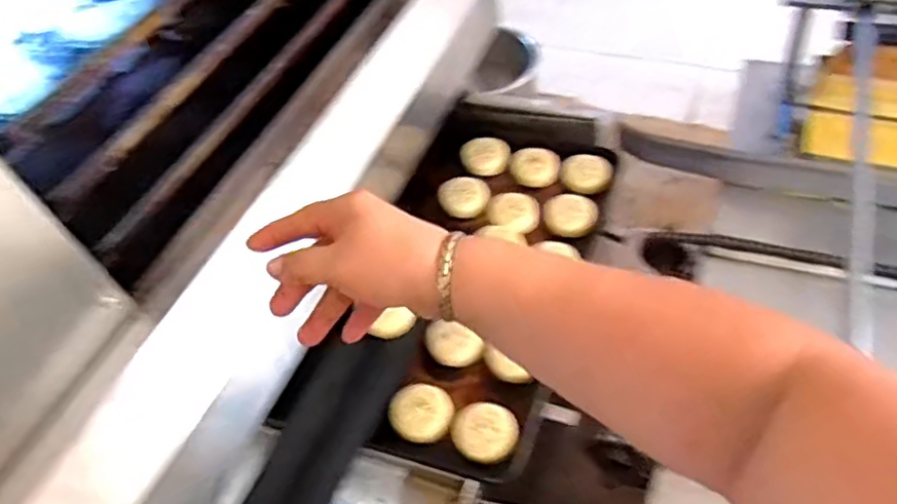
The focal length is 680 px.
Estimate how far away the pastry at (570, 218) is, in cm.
107.4
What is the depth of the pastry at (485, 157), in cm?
116.6
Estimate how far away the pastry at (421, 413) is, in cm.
87.7
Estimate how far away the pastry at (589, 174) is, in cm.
113.4
